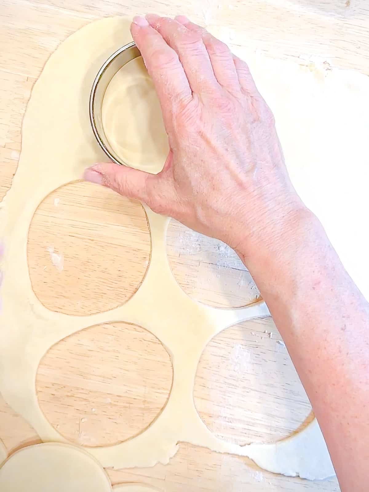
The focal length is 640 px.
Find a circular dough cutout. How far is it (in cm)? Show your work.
Pixel: (104, 383)
Opposite edges: (41, 410), (168, 355)
Apparent size = √((168 - 41)² + (410 - 355)²) = 138 px
True size ≈ 9.6 cm
Depth = focal length × true size / apparent size = 640 × 9.6 / 138 = 44.5 cm
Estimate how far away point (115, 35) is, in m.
0.46
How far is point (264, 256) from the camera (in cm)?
39.4
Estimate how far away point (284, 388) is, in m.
0.45
